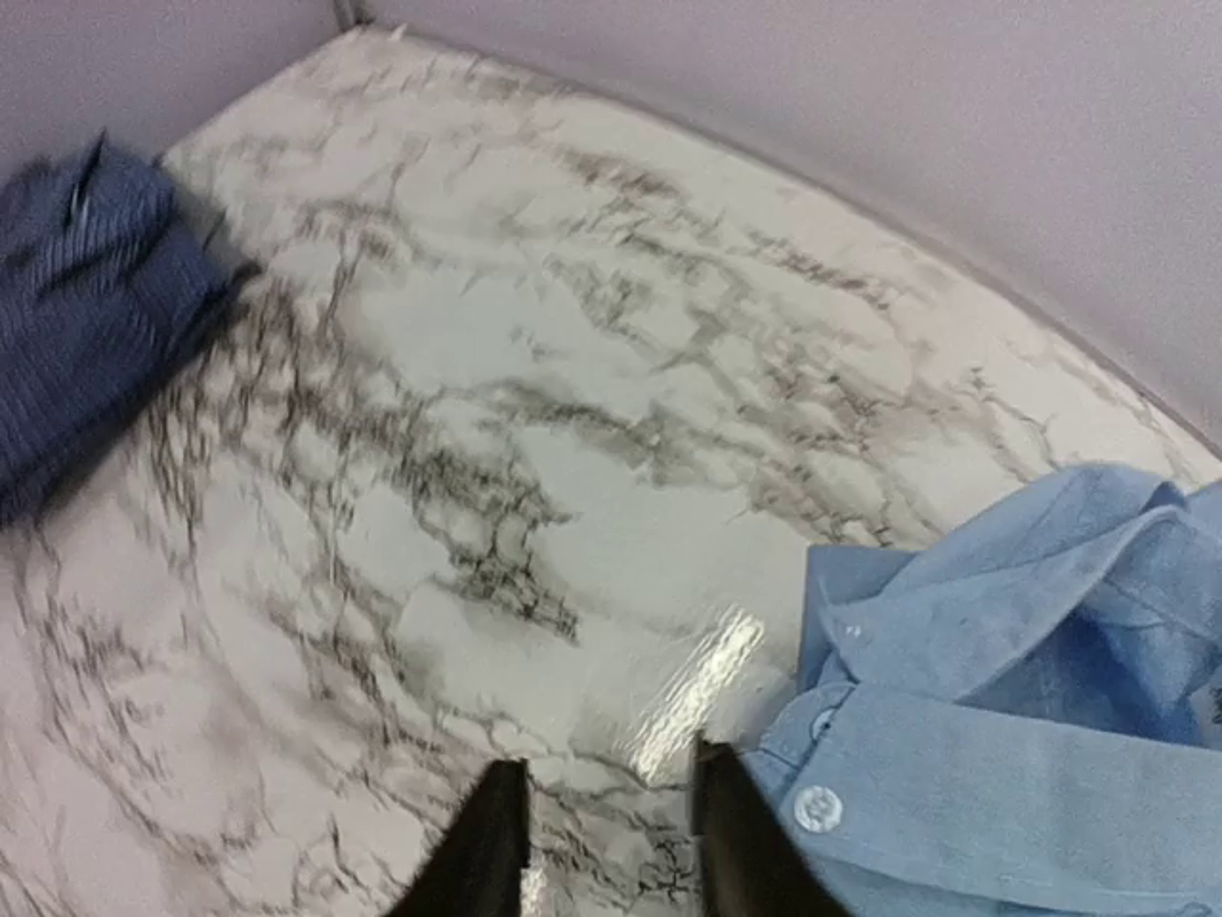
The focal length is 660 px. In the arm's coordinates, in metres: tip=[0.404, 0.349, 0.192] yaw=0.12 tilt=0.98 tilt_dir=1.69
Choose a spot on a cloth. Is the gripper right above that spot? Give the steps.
Cloth: pixel (111, 295)
Where the gripper would land: (602, 797)
Error right in the picture ~ -0.289 m
Error up in the picture ~ 0.239 m
Picture right, in the arm's axes = (cos(yaw), sin(yaw)) = (cos(0.12), sin(0.12)) = (0.993, 0.120)
Picture up, in the arm's axes = (-sin(yaw), cos(yaw)) = (-0.120, 0.993)
Move = error right * picture right + error up * picture up = -0.289 * (0.993, 0.120) + 0.239 * (-0.120, 0.993) = (-0.316, 0.203) m
Goal = tip + move = (0.404, 0.349) + (-0.316, 0.203) = (0.088, 0.552) m
Distance to move = sqrt((-0.316)**2 + 0.203**2) = 0.376 m
Lined up (within 0.02 m)? 0.376 >= 0.02, so no
